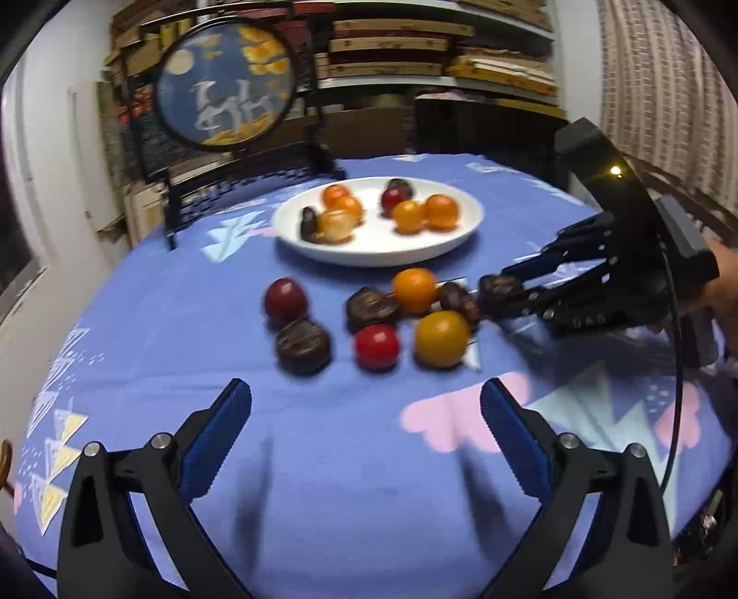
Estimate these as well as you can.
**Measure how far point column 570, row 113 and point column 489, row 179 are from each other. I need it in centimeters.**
I'd say 137.0 cm.

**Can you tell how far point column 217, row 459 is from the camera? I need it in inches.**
About 3.0 in from the camera.

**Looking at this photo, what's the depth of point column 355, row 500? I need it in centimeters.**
Depth: 11.8 cm.

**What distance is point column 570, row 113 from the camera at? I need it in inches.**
Its depth is about 40.6 in.

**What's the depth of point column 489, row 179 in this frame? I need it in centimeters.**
Roughly 50.4 cm from the viewpoint.

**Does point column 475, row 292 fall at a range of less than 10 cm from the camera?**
No.

